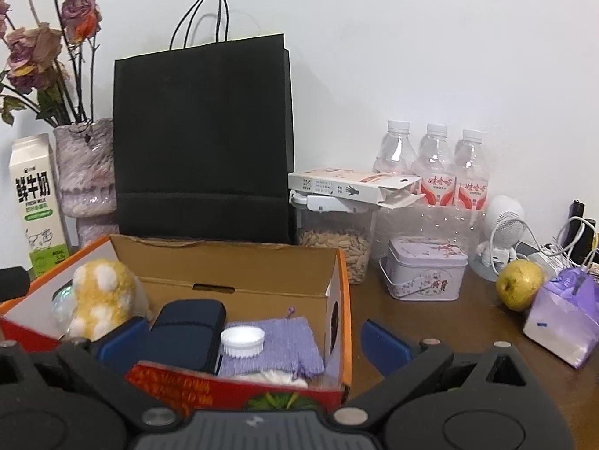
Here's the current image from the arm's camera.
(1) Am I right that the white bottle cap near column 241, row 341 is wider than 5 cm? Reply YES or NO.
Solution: NO
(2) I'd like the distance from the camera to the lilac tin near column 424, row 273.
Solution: 37 cm
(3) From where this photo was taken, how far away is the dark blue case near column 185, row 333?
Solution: 28 cm
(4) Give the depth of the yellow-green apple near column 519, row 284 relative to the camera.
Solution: 31 cm
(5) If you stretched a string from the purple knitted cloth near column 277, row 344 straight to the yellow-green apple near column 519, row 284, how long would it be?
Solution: 31 cm
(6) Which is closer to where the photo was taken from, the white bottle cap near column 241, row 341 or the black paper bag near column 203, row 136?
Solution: the white bottle cap
